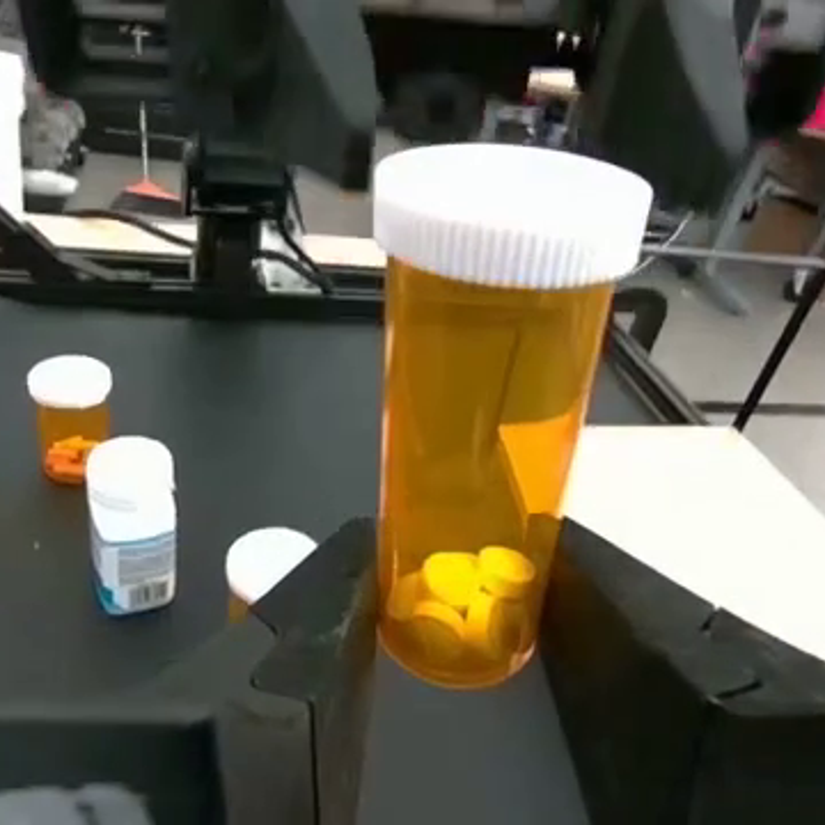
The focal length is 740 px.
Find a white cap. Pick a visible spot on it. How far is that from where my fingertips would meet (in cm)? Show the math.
Where the fingertips would meet: pixel (450, 542), depth ~ 10.9 cm
White cap: pixel (500, 216), depth ~ 6.4 cm
Forward = object depth - fingertip depth = 6.4 - 10.9 = -4.5 cm
Right of the fingertips ~ 0.0 cm
Down from the fingertips ~ -3.6 cm
Total distance = sqrt(forward**2 + right**2 + down**2) = sqrt((-4.5)**2 + 0.0**2 + (-3.6)**2) = 5.8 cm
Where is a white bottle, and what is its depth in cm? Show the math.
Location: (129, 466)
Opposite edges: (127, 438), (136, 609)
Size in pixels = sqrt((136 - 127)**2 + (609 - 438)**2) = 171 px
Actual size ~ 8.9 cm
Depth = focal length * actual size / size in pixels = 740 * 8.9 / 171 = 38.5 cm
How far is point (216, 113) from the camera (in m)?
0.155
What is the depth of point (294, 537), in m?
0.357
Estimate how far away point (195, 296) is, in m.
0.636
